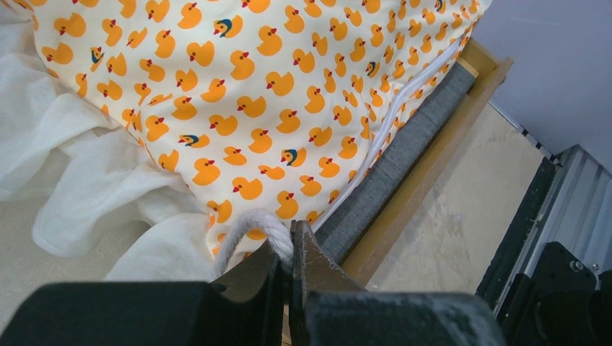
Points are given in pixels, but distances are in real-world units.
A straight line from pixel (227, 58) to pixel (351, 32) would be 3.7 in long.
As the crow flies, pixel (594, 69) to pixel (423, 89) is 12.6 in.
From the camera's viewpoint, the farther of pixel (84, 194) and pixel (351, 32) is pixel (351, 32).
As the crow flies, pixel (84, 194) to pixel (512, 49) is 22.3 in.
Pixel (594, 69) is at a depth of 16.7 in.
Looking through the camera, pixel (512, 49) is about 18.5 in away.
